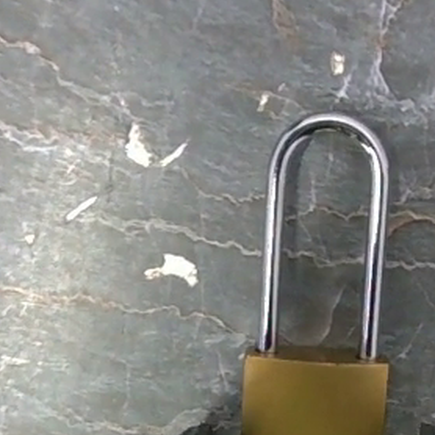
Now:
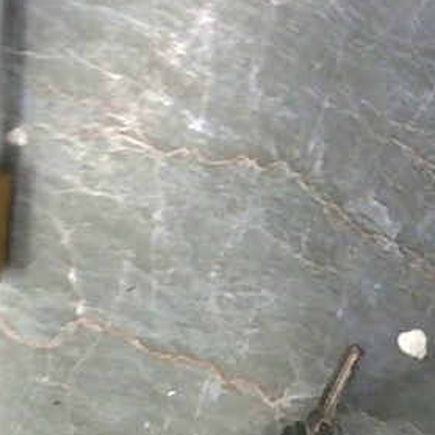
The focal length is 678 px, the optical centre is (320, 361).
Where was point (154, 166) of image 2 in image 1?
out of view
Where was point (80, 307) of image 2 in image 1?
out of view
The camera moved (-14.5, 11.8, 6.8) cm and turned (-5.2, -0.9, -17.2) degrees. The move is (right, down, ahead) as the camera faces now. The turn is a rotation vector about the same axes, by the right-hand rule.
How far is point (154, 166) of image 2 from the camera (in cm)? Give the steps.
Match in image 1: out of view, so can't triangulate
Depth ~ 14.5 cm
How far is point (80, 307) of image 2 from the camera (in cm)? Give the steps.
Match in image 1: out of view, so can't triangulate
Depth ~ 16.0 cm
